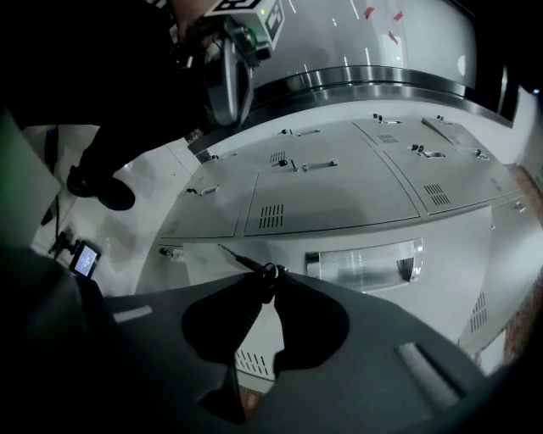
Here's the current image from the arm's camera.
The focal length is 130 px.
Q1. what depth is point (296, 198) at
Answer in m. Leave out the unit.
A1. 0.326

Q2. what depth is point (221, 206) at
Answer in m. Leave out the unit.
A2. 0.413

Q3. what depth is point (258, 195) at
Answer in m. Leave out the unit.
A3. 0.382

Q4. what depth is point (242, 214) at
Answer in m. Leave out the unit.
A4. 0.361

